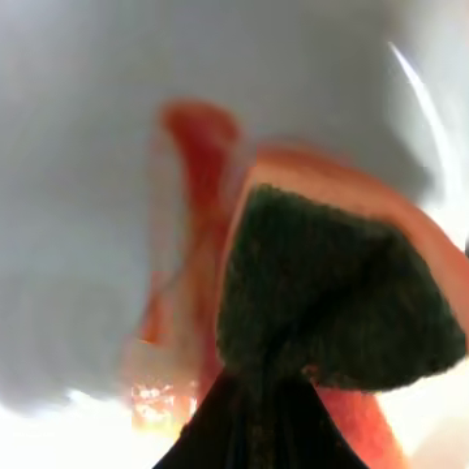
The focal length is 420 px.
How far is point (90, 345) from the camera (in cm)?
9.3
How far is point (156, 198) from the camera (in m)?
0.090
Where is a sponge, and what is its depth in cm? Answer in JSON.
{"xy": [336, 318], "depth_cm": 8.9}
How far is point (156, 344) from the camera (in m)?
0.097
